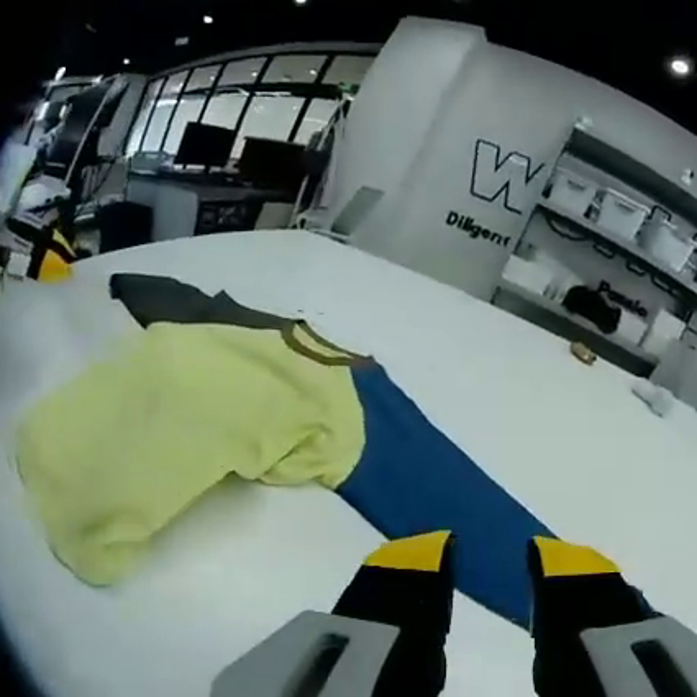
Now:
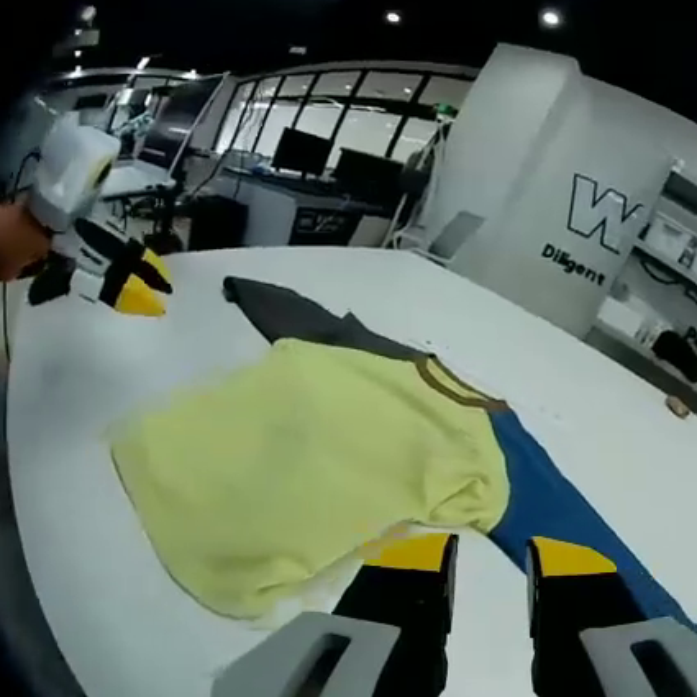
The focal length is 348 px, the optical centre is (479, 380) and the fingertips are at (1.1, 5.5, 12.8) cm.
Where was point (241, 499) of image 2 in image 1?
[100, 469]
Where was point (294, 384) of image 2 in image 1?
[159, 363]
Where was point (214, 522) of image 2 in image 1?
[79, 493]
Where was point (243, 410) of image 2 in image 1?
[109, 390]
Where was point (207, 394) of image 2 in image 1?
[84, 382]
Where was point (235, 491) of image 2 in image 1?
[99, 465]
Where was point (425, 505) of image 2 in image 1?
[261, 462]
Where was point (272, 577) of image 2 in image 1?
[114, 535]
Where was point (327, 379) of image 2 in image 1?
[190, 355]
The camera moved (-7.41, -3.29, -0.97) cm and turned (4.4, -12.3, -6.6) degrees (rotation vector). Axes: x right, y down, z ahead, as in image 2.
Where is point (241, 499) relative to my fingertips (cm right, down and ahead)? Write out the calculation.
In image 1: (100, 469)
Lens distortion: too large to triangulate
Depth by eye ≈ 16.5 cm
Right of the camera ≈ -14.4 cm
Down from the camera ≈ 7.2 cm
From the fingertips = (right, down, depth) - fingertips = (-14.4, 7.2, 16.5) - (1.1, 5.5, 12.8) = (-15.5, 1.7, 3.7) cm
Between the fingers? no
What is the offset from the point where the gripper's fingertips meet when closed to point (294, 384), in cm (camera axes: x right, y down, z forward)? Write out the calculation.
In image 1: (159, 363)
Lens distortion: too large to triangulate
Depth by eye ≈ 28.5 cm
Right of the camera ≈ -16.9 cm
Down from the camera ≈ 0.4 cm
From the fingertips = (right, down, depth) - fingertips = (-16.9, 0.4, 28.5) - (1.1, 5.5, 12.8) = (-18.0, -5.1, 15.7) cm
Between the fingers? no
